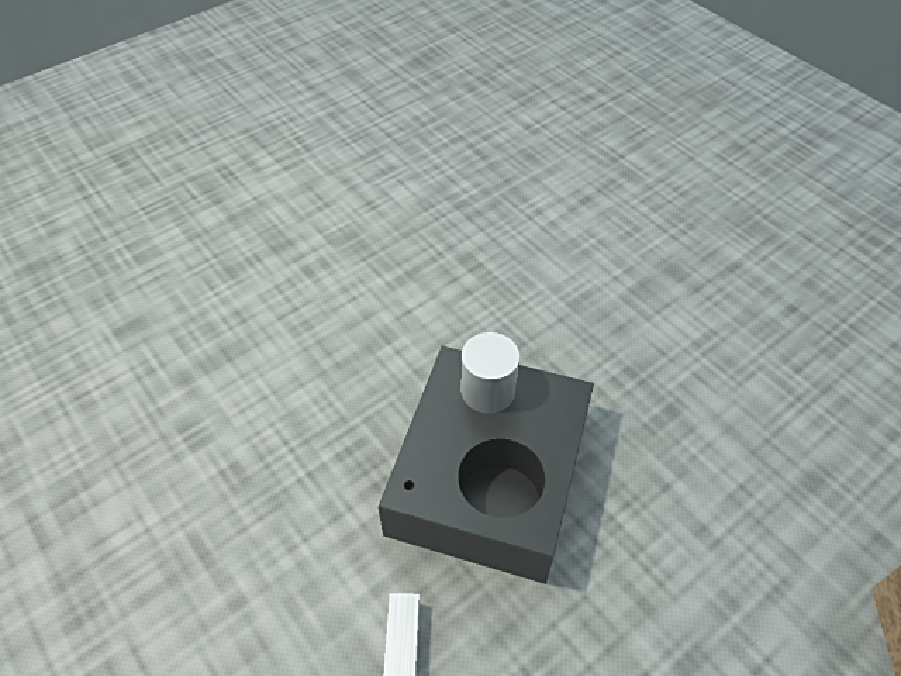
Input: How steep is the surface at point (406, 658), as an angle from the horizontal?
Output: around 0 degrees
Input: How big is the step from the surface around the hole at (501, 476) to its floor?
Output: around 0.03 m
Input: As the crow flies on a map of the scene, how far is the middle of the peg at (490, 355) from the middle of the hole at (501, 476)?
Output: around 0.05 m
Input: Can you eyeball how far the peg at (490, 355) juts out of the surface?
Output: around 0.03 m
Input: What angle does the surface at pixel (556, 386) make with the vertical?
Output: around 90 degrees
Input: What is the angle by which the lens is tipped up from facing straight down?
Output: around 37 degrees
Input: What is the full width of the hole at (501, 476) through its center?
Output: around 0.04 m
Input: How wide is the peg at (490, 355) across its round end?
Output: around 0.03 m
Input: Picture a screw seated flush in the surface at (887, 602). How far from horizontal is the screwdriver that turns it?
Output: around 0 degrees
